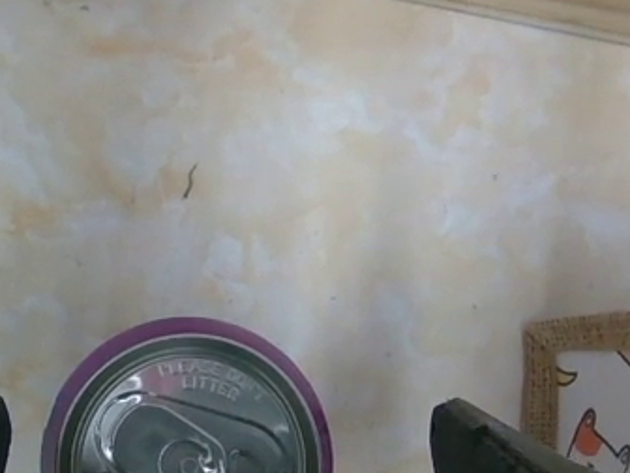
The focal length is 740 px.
Find the distance between the purple can and the camera. Report lengths in centimetres.
14.8 cm, roughly.
